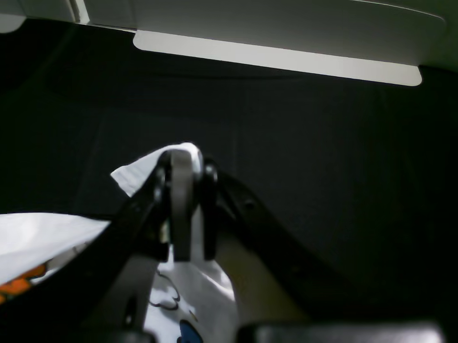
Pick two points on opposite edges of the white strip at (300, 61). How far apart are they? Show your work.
Physical size ≈ 54.1 cm
Edges: (133, 39), (421, 77)
Size in pixels = √((421 - 133)² + (77 - 39)²) = 290 px
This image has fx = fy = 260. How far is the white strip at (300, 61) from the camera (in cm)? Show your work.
Depth = focal length × physical size / size in pixels = 260 × 54.1 / 290 = 48.5 cm
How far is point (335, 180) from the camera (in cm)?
38.1
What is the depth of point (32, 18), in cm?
49.2
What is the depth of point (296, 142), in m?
0.41
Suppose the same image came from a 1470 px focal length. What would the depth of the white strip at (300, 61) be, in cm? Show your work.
Depth = focal length × physical size / size in pixels = 1470 × 54.1 / 290 = 274.2 cm
